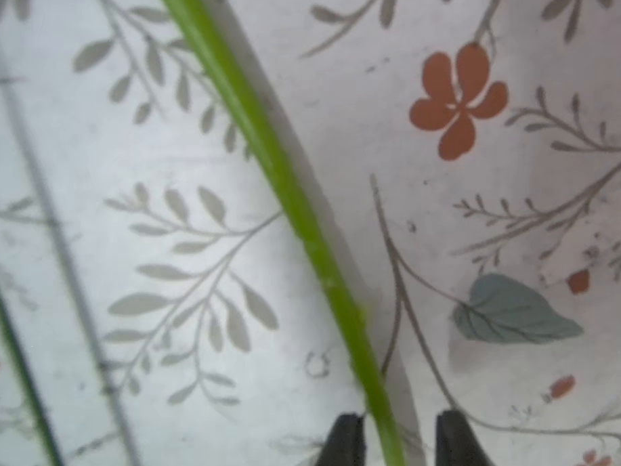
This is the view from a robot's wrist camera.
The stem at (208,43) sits 7.6 cm from the camera.
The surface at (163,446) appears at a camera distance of 11.7 cm.
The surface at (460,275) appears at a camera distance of 9.4 cm.
